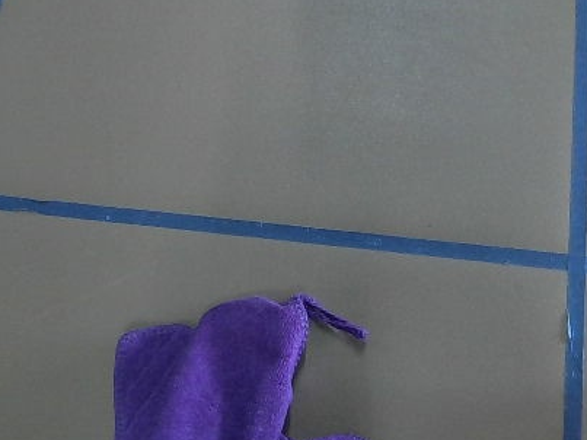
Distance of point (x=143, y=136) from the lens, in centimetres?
43.4cm
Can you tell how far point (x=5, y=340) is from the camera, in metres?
0.415m
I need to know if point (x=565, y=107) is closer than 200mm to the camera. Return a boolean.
False
